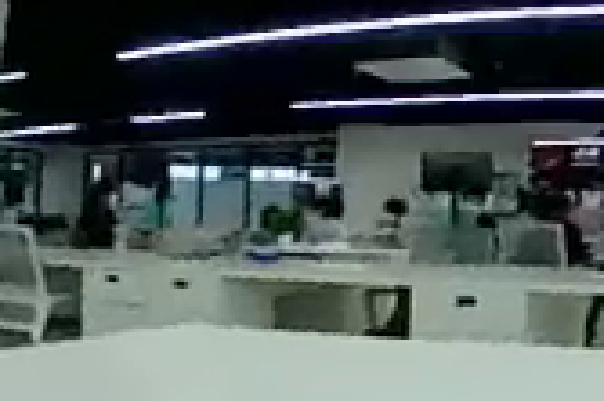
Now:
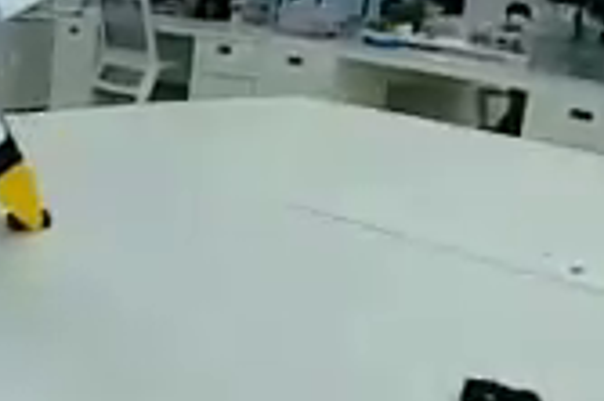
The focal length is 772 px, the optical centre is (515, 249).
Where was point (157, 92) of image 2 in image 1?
[50, 327]
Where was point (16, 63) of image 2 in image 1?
out of view
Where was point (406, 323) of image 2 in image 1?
out of view
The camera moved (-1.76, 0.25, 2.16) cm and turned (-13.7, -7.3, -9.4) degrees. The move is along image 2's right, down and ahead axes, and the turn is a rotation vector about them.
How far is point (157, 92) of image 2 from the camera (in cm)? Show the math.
Same point in image 1: (50, 327)
Lens distortion: too large to triangulate
Estimated depth ≈ 295.3 cm
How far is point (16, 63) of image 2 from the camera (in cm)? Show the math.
Same point in image 1: out of view, so can't triangulate
Estimated depth ≈ 333.9 cm
